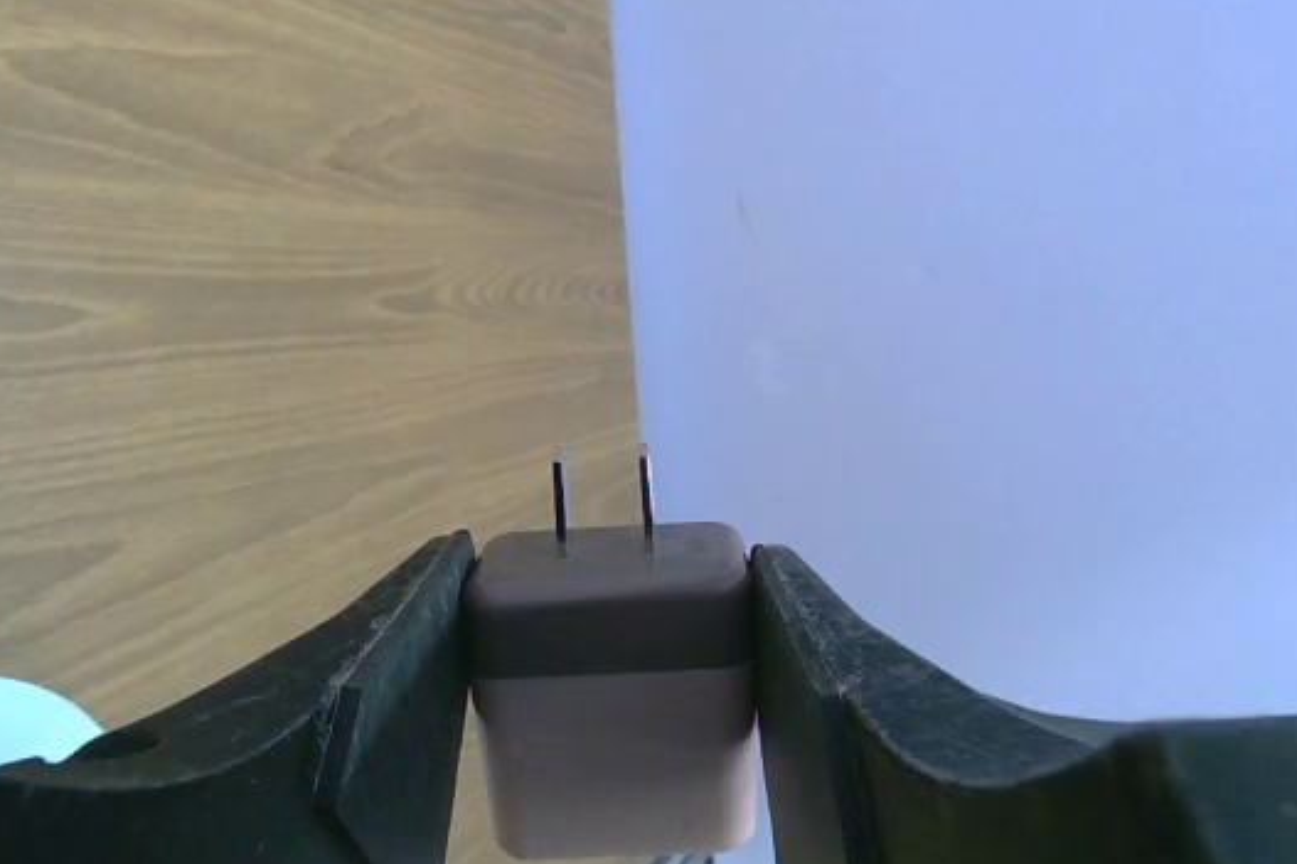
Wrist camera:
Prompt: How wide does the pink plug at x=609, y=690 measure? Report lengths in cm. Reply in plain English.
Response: To grasp the pink plug at x=609, y=690, the gripper must open about 4 centimeters.

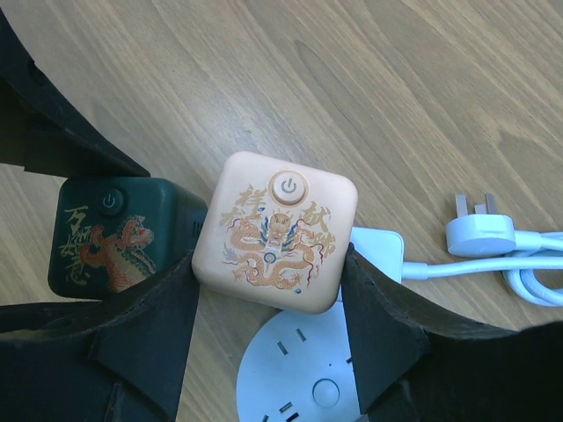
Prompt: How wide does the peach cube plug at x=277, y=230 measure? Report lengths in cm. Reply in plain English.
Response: To grasp the peach cube plug at x=277, y=230, the gripper must open about 5 centimeters.

